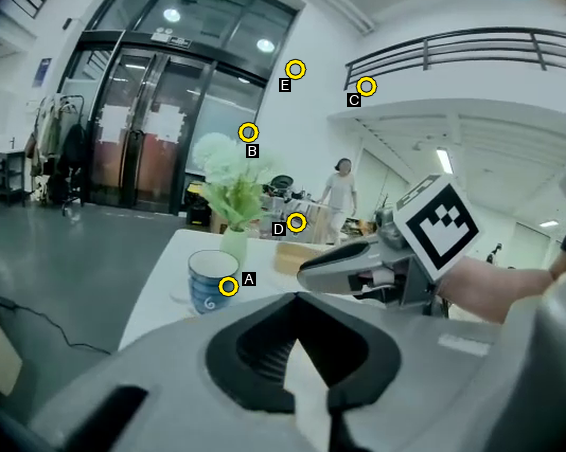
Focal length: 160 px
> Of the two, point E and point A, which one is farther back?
point E
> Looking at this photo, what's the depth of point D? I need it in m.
approx. 1.92 m
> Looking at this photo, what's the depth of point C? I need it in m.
approx. 1.81 m
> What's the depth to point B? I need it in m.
approx. 2.43 m
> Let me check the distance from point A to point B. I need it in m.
approx. 2.81 m
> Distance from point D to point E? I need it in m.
approx. 2.64 m
